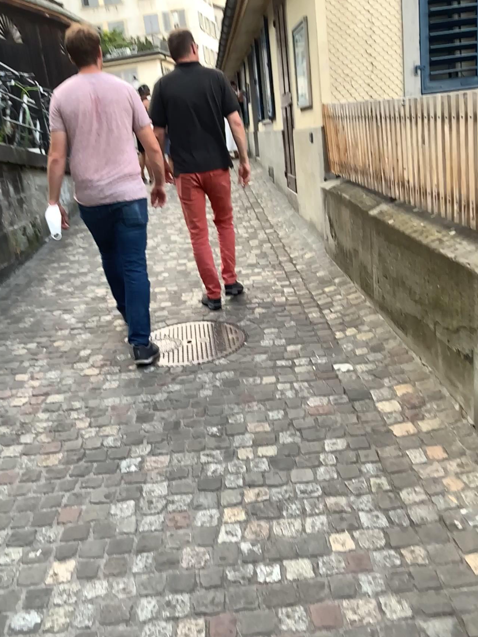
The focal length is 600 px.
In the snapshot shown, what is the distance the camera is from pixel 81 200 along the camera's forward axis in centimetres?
337

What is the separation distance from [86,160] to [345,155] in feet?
6.82

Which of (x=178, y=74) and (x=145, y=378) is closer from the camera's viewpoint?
(x=145, y=378)

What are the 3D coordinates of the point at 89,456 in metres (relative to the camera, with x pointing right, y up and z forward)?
(-0.66, -0.61, 2.64)

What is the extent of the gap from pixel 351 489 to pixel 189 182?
2.49m

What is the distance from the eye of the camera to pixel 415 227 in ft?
9.91

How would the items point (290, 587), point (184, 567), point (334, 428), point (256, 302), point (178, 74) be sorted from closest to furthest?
point (290, 587) < point (184, 567) < point (334, 428) < point (178, 74) < point (256, 302)

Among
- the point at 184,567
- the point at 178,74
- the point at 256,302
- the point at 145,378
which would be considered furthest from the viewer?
the point at 256,302

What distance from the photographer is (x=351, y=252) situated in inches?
172

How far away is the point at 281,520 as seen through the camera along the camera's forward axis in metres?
2.14

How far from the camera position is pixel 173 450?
263 centimetres

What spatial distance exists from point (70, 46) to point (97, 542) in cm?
255

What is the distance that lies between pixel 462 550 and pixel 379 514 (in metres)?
0.31

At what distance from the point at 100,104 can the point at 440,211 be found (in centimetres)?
186

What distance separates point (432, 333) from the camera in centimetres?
293

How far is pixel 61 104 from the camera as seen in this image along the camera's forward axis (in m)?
3.25

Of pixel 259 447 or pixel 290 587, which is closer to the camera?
pixel 290 587

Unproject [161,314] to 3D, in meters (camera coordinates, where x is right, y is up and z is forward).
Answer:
(-0.56, 0.03, 4.32)

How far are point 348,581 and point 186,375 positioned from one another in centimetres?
170

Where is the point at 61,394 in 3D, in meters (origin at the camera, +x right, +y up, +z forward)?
(-0.96, -0.42, 3.24)

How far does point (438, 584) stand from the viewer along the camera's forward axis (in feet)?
5.92

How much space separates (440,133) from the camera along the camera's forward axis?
263 cm

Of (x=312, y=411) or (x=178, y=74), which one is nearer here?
(x=312, y=411)
